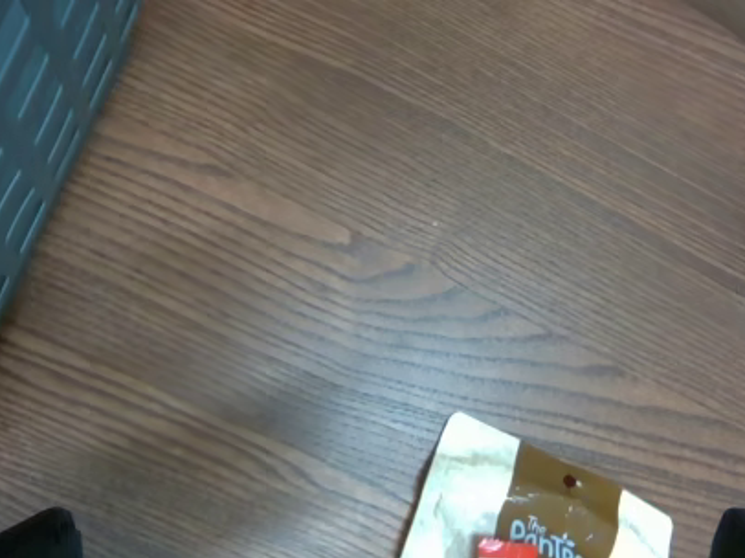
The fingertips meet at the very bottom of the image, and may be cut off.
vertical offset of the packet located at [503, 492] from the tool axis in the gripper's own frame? 14.9 cm down
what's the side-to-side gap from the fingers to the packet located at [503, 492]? 6.5 cm right
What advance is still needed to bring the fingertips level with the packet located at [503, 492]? approx. 18.2 cm
